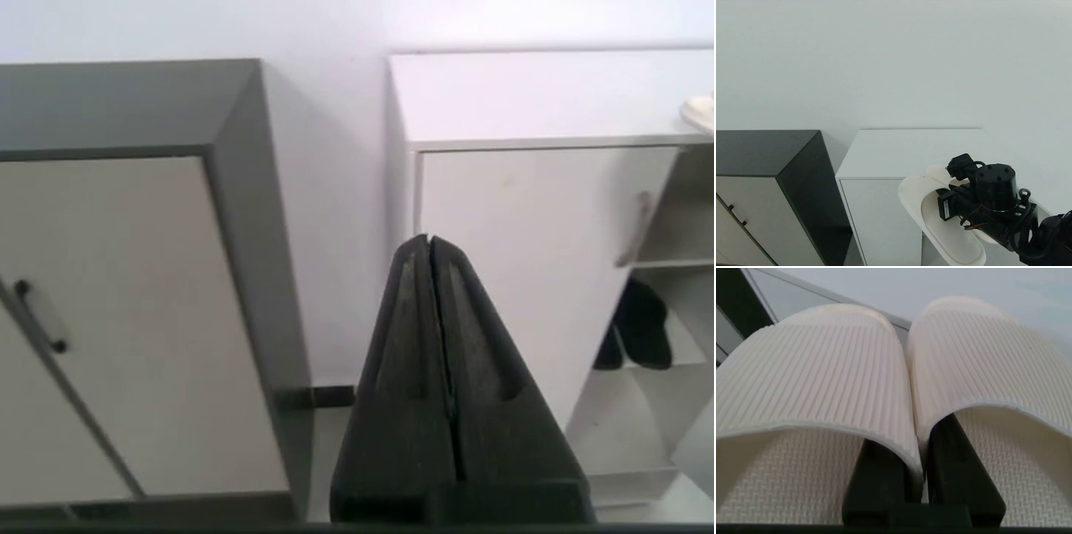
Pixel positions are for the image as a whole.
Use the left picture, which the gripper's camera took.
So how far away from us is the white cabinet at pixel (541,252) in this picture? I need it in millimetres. 507 mm
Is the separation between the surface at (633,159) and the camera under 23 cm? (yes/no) no
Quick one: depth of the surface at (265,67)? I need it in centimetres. 66.1 cm
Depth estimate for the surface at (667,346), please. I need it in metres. 0.748 m
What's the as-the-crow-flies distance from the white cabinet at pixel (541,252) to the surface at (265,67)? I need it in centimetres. 42.8 cm
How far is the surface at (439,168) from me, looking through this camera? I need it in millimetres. 440 mm
